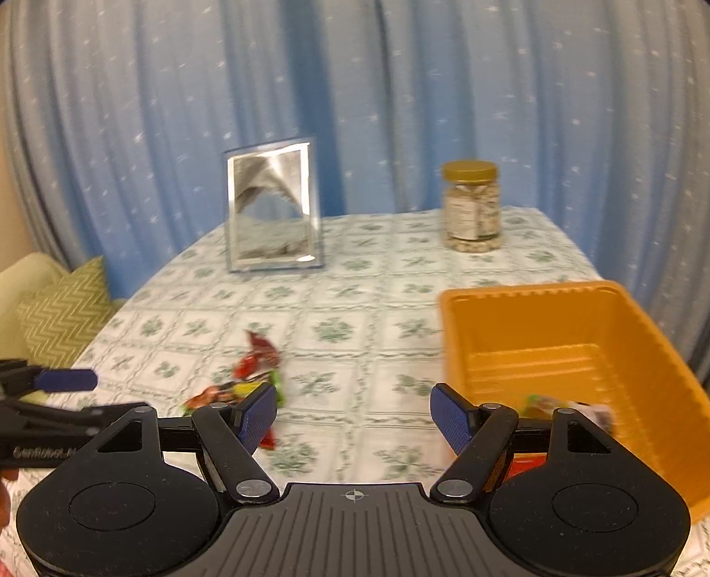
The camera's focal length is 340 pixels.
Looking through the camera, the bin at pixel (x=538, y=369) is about 300 millimeters away.
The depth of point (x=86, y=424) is 126 millimeters.
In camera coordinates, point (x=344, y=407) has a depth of 301 millimeters.
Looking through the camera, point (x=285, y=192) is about 526 millimeters away.
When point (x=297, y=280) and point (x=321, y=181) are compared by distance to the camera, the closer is point (x=297, y=280).
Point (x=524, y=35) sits 515 millimeters from the camera.
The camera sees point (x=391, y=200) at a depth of 771 millimeters.
